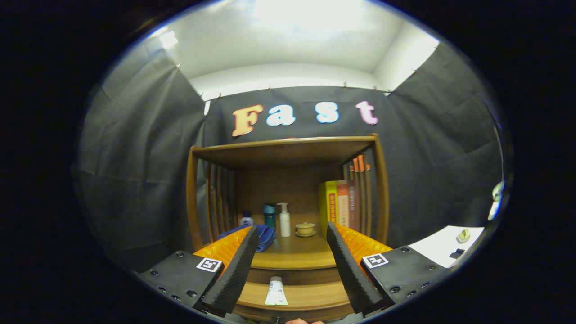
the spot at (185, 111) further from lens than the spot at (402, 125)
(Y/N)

N

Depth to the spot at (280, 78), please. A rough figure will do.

Approximately 1.6m.

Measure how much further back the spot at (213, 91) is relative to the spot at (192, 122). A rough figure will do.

Close to 0.5m.

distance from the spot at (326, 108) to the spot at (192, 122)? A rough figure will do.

Close to 1.3m.

